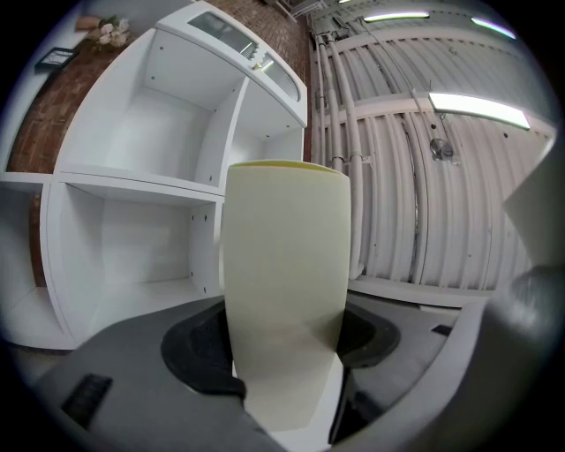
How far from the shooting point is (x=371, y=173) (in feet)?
4.032

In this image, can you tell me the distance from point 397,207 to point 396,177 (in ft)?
1.044

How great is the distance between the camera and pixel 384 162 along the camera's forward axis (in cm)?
113.8

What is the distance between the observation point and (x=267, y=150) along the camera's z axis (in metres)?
0.648

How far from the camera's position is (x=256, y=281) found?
0.066m

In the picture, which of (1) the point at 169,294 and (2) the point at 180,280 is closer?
(1) the point at 169,294

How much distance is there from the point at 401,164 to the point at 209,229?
1688mm

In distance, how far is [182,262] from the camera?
40.7 centimetres

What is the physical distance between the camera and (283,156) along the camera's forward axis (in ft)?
1.918

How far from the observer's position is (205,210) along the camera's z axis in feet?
1.021

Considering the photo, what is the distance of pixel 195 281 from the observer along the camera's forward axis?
14.34 inches

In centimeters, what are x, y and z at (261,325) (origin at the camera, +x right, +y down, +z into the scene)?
(-1.3, 5.8, 6.8)

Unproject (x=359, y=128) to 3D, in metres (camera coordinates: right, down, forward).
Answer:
(0.932, -1.198, 1.286)

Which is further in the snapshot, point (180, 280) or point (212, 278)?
point (180, 280)

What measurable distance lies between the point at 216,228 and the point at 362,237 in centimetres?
139.8

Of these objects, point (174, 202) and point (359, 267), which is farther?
point (359, 267)

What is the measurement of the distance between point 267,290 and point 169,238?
1.590 ft
